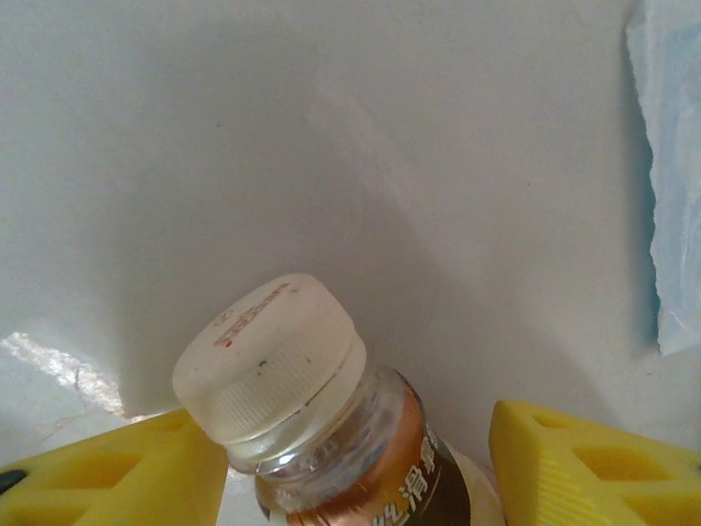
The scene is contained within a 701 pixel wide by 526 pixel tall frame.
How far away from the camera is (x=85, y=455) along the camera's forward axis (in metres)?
0.070

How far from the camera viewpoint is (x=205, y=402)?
6.7cm

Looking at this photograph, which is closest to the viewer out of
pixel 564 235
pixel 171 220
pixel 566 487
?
pixel 566 487

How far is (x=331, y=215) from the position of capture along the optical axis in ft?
0.289

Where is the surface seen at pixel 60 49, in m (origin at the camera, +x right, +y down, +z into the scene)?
(-0.046, -0.034, 0.068)

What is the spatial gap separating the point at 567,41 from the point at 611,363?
90mm

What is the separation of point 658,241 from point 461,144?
0.063 meters

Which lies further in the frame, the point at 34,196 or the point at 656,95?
the point at 656,95

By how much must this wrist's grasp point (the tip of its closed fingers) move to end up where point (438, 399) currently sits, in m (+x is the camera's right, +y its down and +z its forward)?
(0.022, 0.001, 0.020)

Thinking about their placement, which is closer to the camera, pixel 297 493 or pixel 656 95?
pixel 297 493

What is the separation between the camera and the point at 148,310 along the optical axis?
8.6 centimetres

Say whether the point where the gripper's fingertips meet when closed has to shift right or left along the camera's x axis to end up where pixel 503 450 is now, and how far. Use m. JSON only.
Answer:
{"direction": "right", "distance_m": 0.029}

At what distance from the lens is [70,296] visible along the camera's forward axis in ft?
0.267

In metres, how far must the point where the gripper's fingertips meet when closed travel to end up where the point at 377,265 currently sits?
0.034

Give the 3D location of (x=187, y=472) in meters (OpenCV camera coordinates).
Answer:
(-0.028, 0.036, 0.073)

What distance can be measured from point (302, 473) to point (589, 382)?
9.7cm

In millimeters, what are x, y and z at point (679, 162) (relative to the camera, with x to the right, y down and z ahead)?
(79, -24, 102)

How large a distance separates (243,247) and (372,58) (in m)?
0.044

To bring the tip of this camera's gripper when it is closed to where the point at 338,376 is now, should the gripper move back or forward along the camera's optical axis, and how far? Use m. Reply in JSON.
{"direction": "back", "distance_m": 0.026}

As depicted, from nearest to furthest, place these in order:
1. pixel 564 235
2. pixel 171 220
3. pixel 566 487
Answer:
pixel 566 487
pixel 171 220
pixel 564 235

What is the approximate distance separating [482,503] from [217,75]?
0.306 feet

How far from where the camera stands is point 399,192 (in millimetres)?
90

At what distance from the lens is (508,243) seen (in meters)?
0.101

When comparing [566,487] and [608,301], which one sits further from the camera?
[608,301]

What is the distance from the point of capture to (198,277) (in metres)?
0.086

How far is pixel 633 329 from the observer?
0.400 ft

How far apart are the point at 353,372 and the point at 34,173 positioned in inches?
2.51
